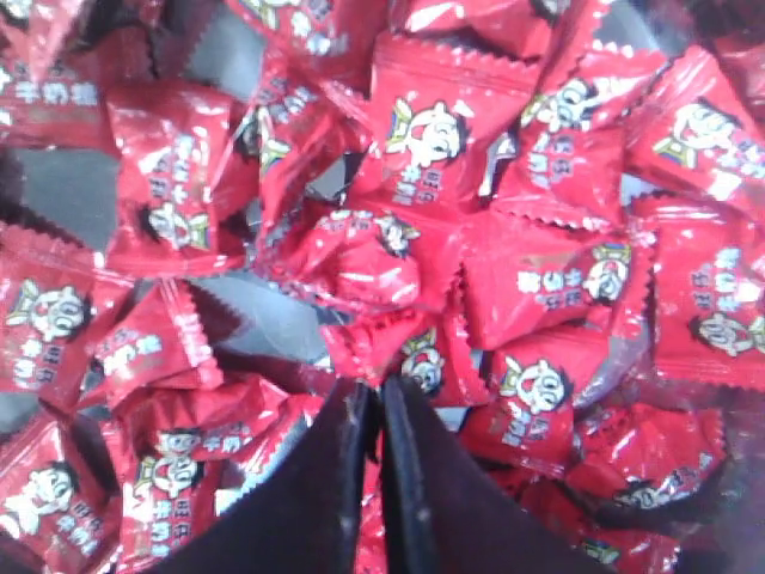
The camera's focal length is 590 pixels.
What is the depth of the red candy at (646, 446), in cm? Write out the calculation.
Actual size ≈ 2.3 cm
Endpoints: (642, 509), (650, 406)
Apparent size = √((650 - 642)² + (509 - 406)²) = 103 px
Distance = focal length · actual size / apparent size = 590 · 2.3 / 103 = 13.2 cm
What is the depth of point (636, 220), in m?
0.128
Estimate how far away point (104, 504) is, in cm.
15.3
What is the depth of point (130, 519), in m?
0.141
